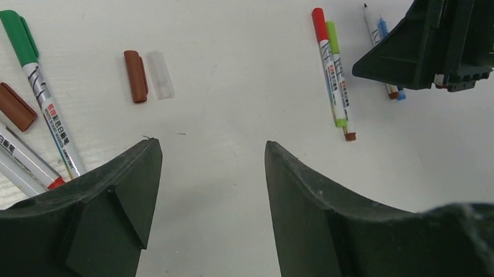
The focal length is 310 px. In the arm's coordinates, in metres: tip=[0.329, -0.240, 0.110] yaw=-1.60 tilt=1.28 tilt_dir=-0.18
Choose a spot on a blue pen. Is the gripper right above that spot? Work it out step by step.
Blue pen: at (383, 22)
Going straight down, the gripper lands at: (159, 175)
Gap right in the image ~ 0.287 m
Gap up in the image ~ 0.223 m
Image right, in the arm's axes = (cos(yaw), sin(yaw)) = (cos(-1.60), sin(-1.60)) = (-0.029, -1.000)
Image up, in the arm's axes = (-sin(yaw), cos(yaw)) = (1.000, -0.029)
Move = gap right * image right + gap up * image up = 0.287 * (-0.029, -1.000) + 0.223 * (1.000, -0.029) = (0.215, -0.293) m
Target = tip + move = (0.329, -0.240) + (0.215, -0.293) = (0.544, -0.533) m
Distance to move = sqrt(0.215**2 + (-0.293)**2) = 0.363 m
Lined up (within 0.02 m)? 0.363 >= 0.02, so no
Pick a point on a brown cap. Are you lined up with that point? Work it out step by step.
Brown cap: at (19, 112)
Going straight down, the gripper lands at: (159, 175)
Gap right in the image ~ -0.097 m
Gap up in the image ~ 0.032 m
Image right, in the arm's axes = (cos(yaw), sin(yaw)) = (cos(-1.60), sin(-1.60)) = (-0.029, -1.000)
Image up, in the arm's axes = (-sin(yaw), cos(yaw)) = (1.000, -0.029)
Move = gap right * image right + gap up * image up = -0.097 * (-0.029, -1.000) + 0.032 * (1.000, -0.029) = (0.035, 0.096) m
Target = tip + move = (0.329, -0.240) + (0.035, 0.096) = (0.364, -0.144) m
Distance to move = sqrt(0.035**2 + 0.096**2) = 0.102 m
Lined up (within 0.02 m)? 0.102 >= 0.02, so no
